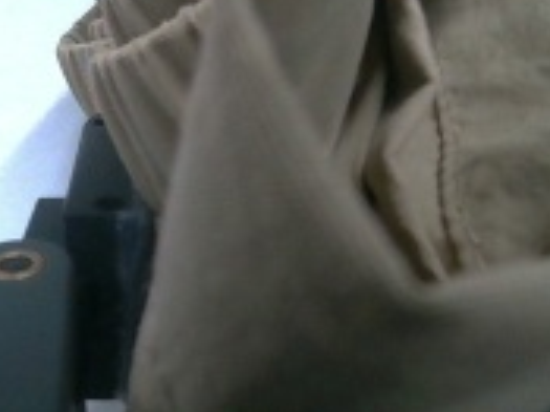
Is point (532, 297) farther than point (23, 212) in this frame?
No

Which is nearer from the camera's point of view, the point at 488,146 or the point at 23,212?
the point at 488,146

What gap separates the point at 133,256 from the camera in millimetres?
91

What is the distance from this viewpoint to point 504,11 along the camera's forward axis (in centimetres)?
8.9

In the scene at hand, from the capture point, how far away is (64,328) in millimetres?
68

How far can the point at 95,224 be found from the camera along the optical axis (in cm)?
8.9

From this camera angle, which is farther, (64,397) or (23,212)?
(23,212)

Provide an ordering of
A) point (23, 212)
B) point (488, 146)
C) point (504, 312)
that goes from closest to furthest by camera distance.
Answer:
point (504, 312), point (488, 146), point (23, 212)

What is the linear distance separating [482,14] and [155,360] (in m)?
0.058

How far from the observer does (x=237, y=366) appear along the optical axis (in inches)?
2.65

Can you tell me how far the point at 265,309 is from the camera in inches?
2.47

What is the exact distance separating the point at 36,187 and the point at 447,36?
0.088 metres

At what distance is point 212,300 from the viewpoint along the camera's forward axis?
0.067 meters

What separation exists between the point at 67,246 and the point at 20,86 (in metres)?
0.072

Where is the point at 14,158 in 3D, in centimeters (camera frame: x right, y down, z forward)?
(-5.5, -1.0, 13.9)

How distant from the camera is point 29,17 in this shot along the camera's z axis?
0.156 m

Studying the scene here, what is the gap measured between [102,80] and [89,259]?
0.097ft

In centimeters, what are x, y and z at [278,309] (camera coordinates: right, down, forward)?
(0.0, 0.9, 6.2)

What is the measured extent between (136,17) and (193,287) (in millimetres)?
52

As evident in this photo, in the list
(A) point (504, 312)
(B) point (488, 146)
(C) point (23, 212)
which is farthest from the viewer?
(C) point (23, 212)

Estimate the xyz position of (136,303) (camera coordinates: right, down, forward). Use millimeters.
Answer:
(-19, 13, 92)

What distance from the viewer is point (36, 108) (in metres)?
0.146
